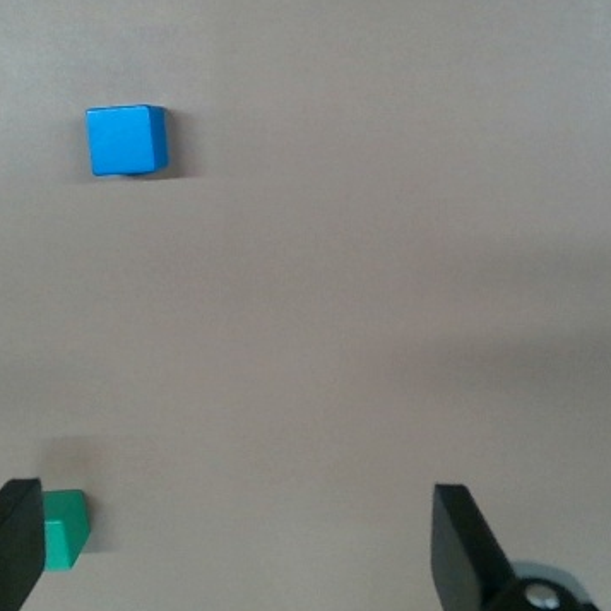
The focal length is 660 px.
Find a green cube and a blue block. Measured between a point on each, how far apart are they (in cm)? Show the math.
Green cube: pixel (65, 527), depth ~ 57.0 cm
Blue block: pixel (127, 139), depth ~ 48.9 cm
Difference across the image ~ 33.0 cm
Depth difference = 57.0 - 48.9 = 8.1 cm
Straight-line distance = sqrt(difference across the image**2 + depth difference**2) = sqrt(33.0**2 + 8.1**2) = 34.0 cm
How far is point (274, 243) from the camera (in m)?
0.55
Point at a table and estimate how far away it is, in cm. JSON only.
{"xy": [509, 105], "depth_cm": 52.1}
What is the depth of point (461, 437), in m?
0.58
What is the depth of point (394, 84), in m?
0.52
